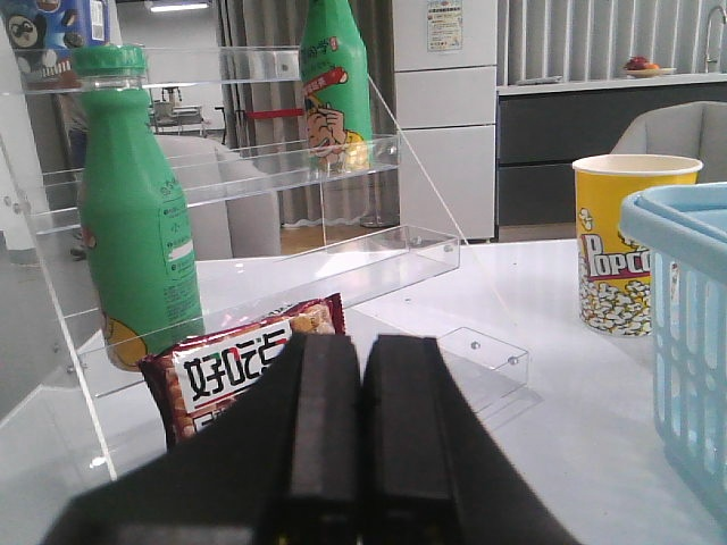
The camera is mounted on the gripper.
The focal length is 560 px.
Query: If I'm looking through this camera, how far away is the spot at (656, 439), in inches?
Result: 16.9
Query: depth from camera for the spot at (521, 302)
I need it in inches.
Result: 27.6
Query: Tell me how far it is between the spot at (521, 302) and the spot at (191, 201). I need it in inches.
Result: 17.3
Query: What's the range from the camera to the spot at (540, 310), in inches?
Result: 26.5
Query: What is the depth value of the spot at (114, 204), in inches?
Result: 13.4
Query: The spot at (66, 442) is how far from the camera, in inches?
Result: 18.7
